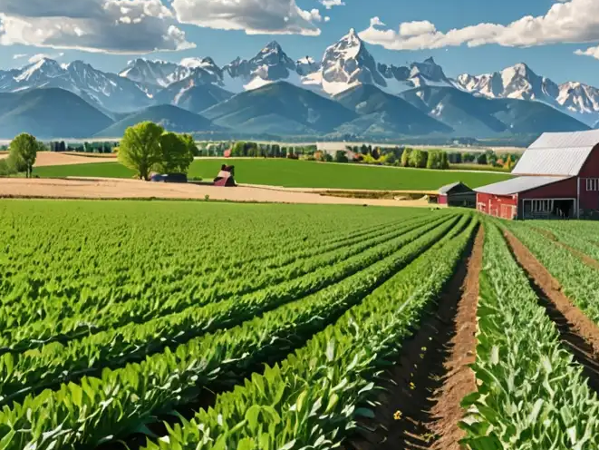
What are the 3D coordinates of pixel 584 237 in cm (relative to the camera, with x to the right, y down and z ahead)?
(2011, 87, 4688)

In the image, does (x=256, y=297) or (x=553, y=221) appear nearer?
(x=256, y=297)

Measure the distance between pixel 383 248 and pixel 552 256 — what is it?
7.83 metres

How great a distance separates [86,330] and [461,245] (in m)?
27.1

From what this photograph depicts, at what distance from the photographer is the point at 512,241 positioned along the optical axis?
43689mm

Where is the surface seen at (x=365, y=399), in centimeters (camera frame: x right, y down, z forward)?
(88, 233, 883)

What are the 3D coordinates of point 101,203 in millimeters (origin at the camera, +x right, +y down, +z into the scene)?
(-20447, -2130, 70085)

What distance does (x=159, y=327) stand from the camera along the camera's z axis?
12198 mm

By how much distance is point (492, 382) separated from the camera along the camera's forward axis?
8607 mm

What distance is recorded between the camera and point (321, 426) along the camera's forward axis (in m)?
7.15

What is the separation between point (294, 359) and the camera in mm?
9877

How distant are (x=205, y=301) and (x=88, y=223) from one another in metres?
28.3

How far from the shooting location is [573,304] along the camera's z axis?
20.0 metres

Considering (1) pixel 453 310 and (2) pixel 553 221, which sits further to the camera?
(2) pixel 553 221

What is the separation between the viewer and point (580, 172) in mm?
73630

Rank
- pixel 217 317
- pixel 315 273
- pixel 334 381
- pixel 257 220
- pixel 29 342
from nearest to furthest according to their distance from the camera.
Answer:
pixel 334 381 → pixel 29 342 → pixel 217 317 → pixel 315 273 → pixel 257 220

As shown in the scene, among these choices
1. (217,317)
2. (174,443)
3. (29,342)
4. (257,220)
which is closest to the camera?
(174,443)

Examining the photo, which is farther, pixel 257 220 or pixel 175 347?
pixel 257 220

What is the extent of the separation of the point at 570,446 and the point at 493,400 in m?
1.87

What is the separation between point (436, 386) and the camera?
11830 millimetres

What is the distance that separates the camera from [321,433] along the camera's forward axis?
6.68 metres

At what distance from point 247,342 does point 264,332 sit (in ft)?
2.43

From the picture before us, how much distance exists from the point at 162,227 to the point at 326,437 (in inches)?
1418
